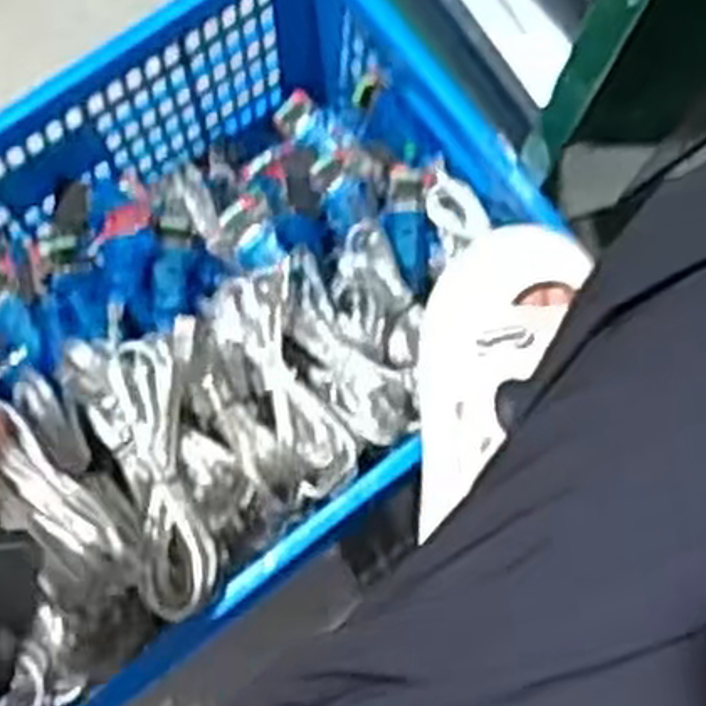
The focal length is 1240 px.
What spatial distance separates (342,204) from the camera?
893 mm

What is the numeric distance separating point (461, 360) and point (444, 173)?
0.667 ft

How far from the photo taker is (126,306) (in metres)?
0.77

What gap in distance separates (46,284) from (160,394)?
0.10 meters

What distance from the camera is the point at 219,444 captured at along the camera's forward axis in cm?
77.0

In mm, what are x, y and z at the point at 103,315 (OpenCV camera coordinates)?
(-149, -23, 751)

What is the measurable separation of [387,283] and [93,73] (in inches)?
9.53

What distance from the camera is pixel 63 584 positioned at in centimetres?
62.6

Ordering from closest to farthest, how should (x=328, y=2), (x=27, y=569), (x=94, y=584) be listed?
(x=27, y=569) → (x=94, y=584) → (x=328, y=2)

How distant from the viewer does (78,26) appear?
3.669 ft

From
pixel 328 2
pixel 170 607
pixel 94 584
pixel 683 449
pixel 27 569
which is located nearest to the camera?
pixel 683 449

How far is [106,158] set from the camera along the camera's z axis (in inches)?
36.16

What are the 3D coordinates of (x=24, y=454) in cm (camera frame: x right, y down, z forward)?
(-17.1, 5.3, 66.4)

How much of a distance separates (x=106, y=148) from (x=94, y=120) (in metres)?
0.03

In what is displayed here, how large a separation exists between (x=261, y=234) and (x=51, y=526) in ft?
0.89

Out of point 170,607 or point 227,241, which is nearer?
point 170,607

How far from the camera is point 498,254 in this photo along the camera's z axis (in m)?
0.74

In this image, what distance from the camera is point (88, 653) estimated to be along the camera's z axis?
2.568 ft

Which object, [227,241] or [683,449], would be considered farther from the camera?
[227,241]

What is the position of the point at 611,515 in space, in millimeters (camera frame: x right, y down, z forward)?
(77, 48, 367)

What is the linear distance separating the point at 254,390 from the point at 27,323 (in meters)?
0.15

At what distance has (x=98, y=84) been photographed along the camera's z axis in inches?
32.45

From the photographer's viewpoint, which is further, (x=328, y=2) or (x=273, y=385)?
(x=328, y=2)
